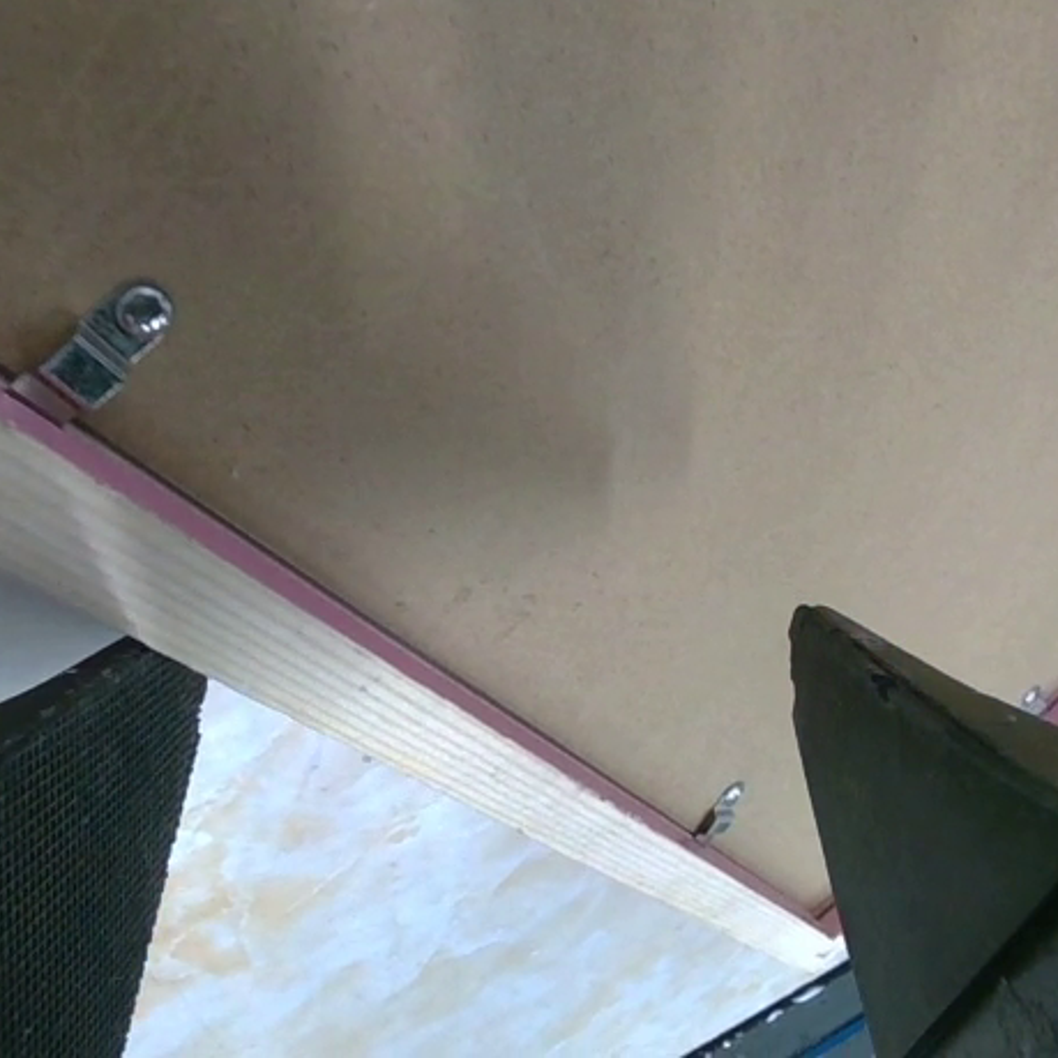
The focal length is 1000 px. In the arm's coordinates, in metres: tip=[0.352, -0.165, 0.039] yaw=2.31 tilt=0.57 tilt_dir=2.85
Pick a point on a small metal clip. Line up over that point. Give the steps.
Small metal clip: at (77, 379)
Where the gripper would land: (452, 577)
Offset right in the picture ≈ -0.048 m
Offset up in the picture ≈ 0.049 m
Picture right, in the arm's axes = (cos(yaw), sin(yaw)) = (cos(2.31), sin(2.31)) = (-0.674, 0.739)
Picture up, in the arm's axes = (-sin(yaw), cos(yaw)) = (-0.739, -0.674)
Move = offset right × picture right + offset up × picture up = -0.048 × (-0.674, 0.739) + 0.049 × (-0.739, -0.674) = (-0.004, -0.068) m
New position = tip + move = (0.352, -0.165) + (-0.004, -0.068) = (0.348, -0.233) m
Distance to move = √((-0.004)² + (-0.068)²) = 0.068 m
Lined up to begin with (within 0.02 m)? 0.068 ≥ 0.02, so no
